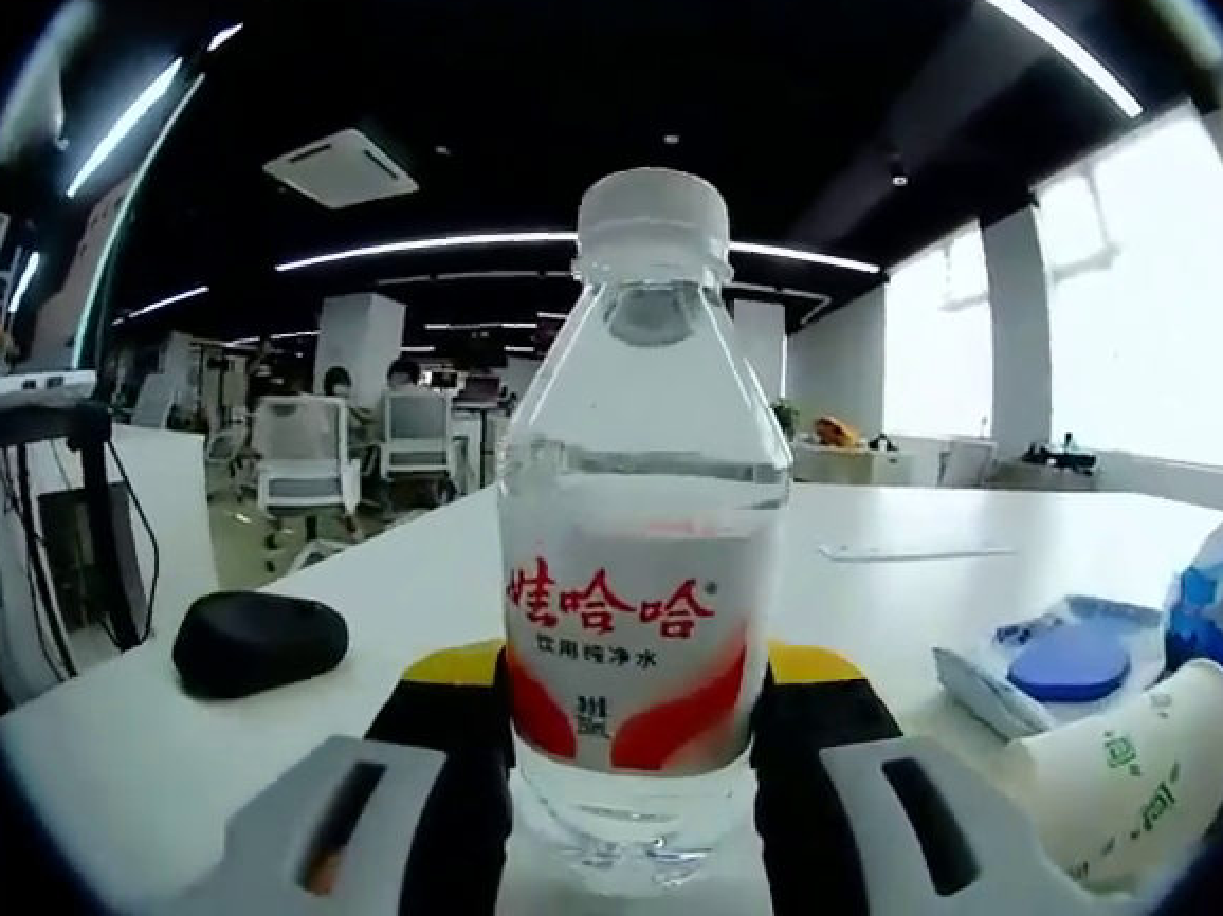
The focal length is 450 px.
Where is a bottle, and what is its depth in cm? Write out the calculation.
Pixel: (642, 455)
Edges: (502, 532), (779, 532)
Size in the image = 779 - 502 = 277 px
True size: about 4.9 cm
Distance = focal length * true size / size in the image = 450 * 4.9 / 277 = 8.0 cm
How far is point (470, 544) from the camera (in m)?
0.402
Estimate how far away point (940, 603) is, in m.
0.288
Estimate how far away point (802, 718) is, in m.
0.067
